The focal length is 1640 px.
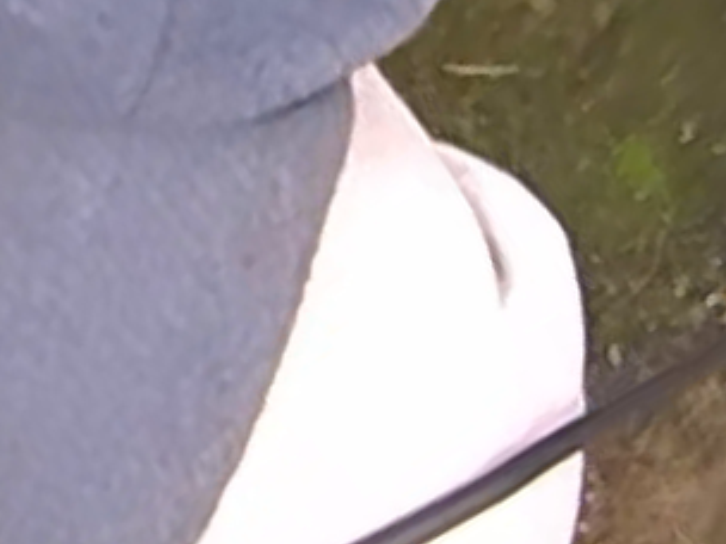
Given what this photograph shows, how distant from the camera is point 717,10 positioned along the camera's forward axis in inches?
30.94

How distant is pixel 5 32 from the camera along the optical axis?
0.181 metres

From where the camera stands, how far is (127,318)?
17.3cm

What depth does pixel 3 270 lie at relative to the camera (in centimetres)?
15.9

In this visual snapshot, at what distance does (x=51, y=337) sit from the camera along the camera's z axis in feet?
0.539

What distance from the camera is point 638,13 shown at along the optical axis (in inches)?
31.30

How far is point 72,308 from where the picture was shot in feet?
0.544
